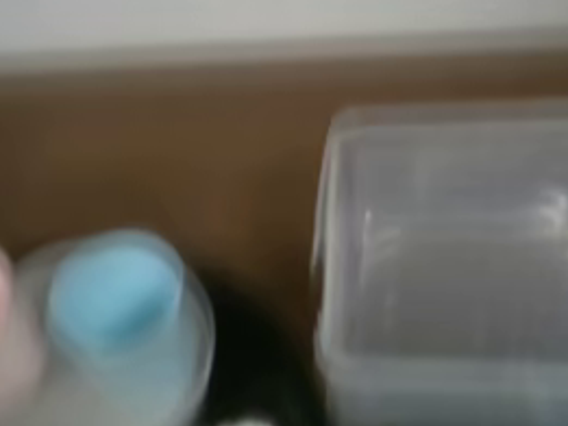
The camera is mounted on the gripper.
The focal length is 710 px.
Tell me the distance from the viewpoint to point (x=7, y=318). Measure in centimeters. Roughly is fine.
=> Approx. 41 cm.
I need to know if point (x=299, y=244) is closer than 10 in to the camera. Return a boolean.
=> False
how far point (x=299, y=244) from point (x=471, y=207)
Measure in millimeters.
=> Approx. 127 mm.
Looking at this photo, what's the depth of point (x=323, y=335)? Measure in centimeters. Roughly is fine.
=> Approx. 36 cm.
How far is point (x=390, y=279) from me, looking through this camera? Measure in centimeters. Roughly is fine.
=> Approx. 50 cm.
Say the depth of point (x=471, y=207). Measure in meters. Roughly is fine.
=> Approx. 0.51 m.
